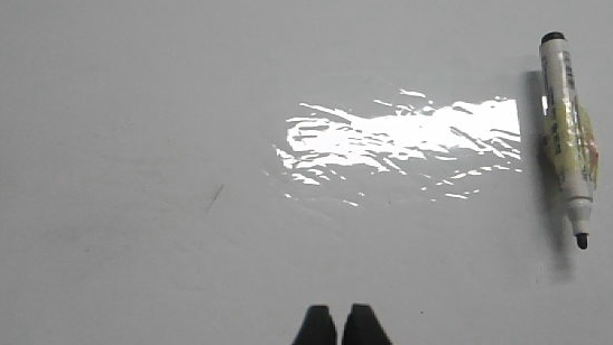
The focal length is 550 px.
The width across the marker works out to 2.7 centimetres.
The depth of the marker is 29.5 centimetres.
